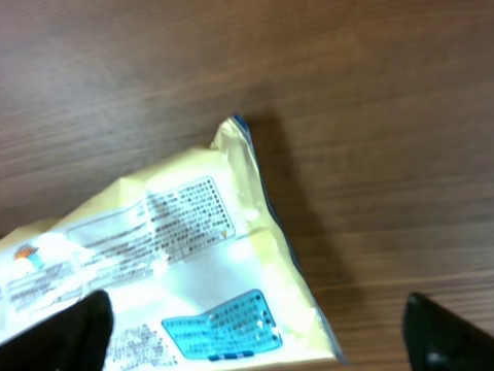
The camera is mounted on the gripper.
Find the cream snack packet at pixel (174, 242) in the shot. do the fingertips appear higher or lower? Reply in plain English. The fingertips are lower in the shot.
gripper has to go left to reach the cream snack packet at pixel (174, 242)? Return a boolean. true
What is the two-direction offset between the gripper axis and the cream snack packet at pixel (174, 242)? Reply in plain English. The in-plane displacement from the gripper axis to the cream snack packet at pixel (174, 242) amounts to 4 cm left and 3 cm down.
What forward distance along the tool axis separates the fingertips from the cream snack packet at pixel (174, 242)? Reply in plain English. Depth-wise, along the approach, the cream snack packet at pixel (174, 242) lies in front of the fingers by 7 cm.
